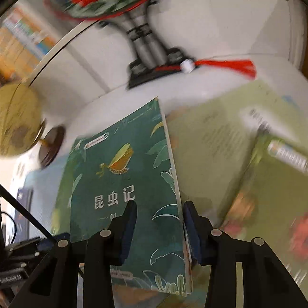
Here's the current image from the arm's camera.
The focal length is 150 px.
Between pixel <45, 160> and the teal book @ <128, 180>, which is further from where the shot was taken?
pixel <45, 160>
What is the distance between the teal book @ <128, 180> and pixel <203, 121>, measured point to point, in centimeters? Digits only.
10.8
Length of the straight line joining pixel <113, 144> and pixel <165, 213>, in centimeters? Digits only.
12.3
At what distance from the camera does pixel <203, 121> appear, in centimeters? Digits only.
15.7
